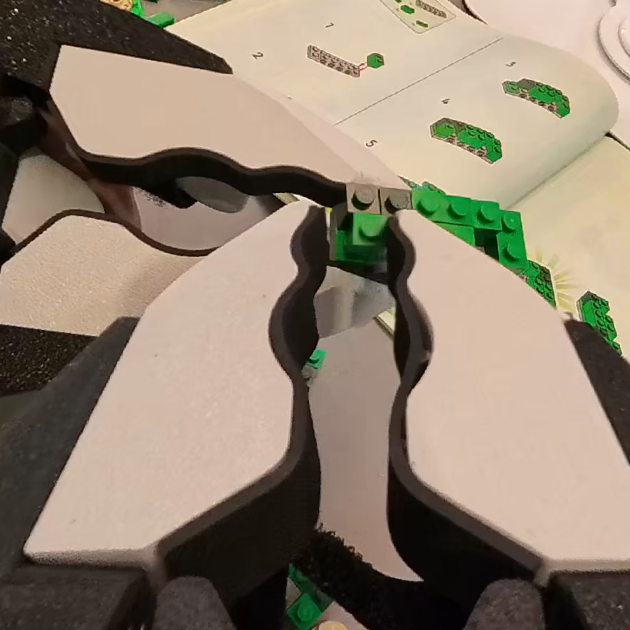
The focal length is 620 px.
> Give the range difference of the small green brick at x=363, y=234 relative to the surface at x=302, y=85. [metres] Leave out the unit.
-0.174
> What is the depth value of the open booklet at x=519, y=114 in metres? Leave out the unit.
0.286
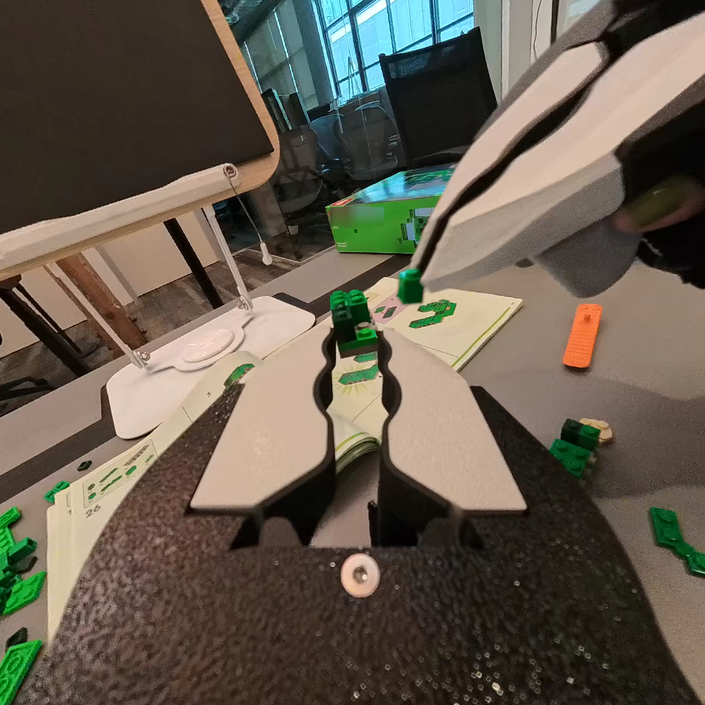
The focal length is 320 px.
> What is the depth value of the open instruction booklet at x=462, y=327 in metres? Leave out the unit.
0.292
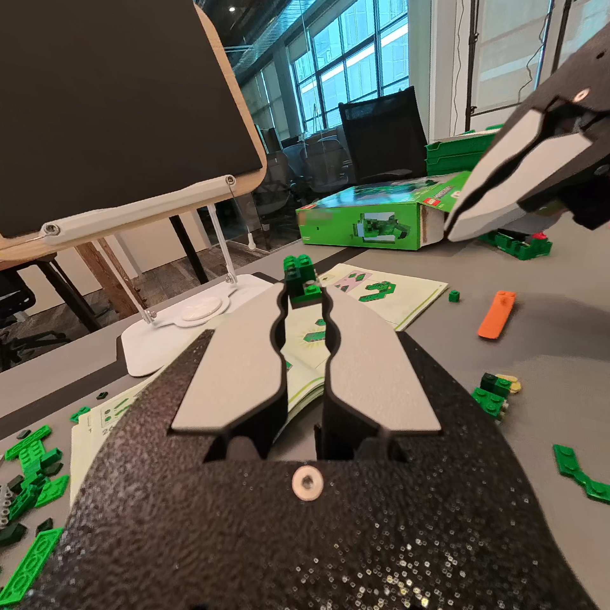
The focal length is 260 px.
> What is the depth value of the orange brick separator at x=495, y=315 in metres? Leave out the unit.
0.242
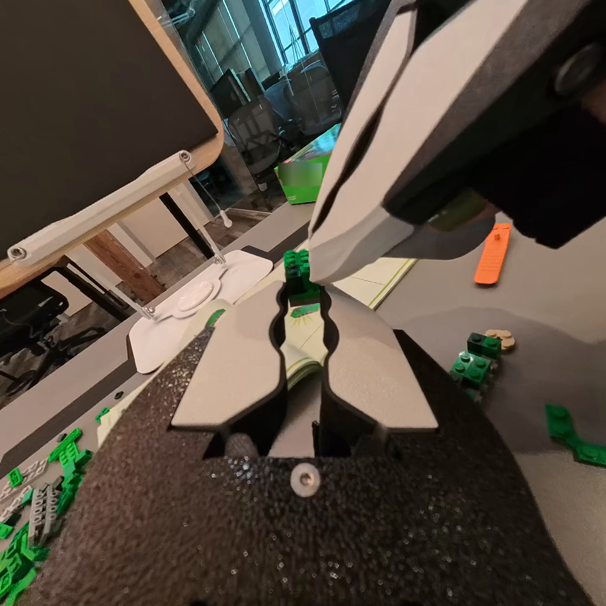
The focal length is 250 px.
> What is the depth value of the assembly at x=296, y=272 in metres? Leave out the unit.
0.125
